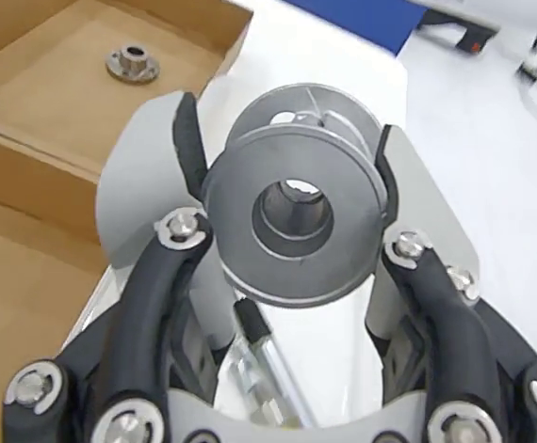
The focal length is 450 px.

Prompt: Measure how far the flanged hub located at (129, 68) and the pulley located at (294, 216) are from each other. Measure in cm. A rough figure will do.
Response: roughly 41 cm

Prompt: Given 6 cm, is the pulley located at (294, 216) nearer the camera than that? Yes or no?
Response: no

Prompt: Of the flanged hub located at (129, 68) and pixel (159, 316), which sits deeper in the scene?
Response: the flanged hub located at (129, 68)

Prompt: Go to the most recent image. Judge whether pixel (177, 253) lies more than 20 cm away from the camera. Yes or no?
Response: no

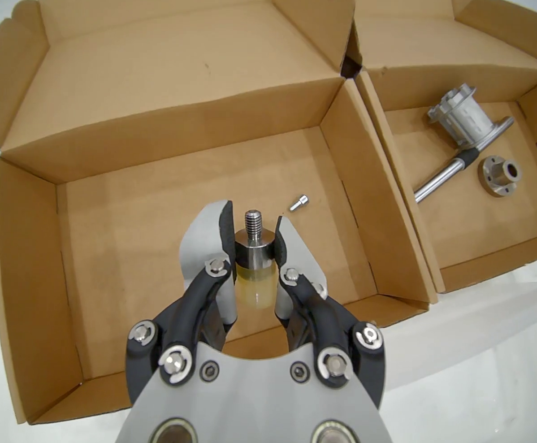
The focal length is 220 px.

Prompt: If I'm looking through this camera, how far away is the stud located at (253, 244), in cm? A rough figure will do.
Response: roughly 12 cm

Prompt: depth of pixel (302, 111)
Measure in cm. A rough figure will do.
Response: roughly 23 cm

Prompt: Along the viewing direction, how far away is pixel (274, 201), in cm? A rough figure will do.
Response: roughly 23 cm

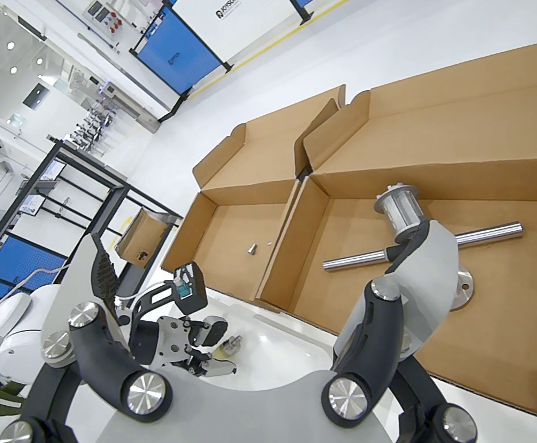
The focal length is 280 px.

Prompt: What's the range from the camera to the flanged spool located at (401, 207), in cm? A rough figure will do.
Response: roughly 34 cm

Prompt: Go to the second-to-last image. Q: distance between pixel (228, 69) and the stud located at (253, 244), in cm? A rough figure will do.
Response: roughly 18 cm

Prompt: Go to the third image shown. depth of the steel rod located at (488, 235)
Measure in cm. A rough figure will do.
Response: roughly 29 cm

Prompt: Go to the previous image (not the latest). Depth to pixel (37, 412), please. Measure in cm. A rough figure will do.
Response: roughly 11 cm

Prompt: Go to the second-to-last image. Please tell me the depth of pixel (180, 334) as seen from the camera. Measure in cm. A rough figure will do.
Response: roughly 6 cm

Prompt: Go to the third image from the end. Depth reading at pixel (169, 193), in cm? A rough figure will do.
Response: roughly 10 cm

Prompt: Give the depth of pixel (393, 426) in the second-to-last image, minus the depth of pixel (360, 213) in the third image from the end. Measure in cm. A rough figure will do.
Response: 10 cm

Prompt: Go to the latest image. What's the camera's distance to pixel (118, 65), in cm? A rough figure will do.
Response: roughly 315 cm

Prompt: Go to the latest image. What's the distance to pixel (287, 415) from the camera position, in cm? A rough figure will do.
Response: roughly 6 cm

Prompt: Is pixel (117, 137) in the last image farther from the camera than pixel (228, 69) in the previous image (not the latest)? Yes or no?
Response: yes

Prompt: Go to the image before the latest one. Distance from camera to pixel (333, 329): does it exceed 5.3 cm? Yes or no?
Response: yes

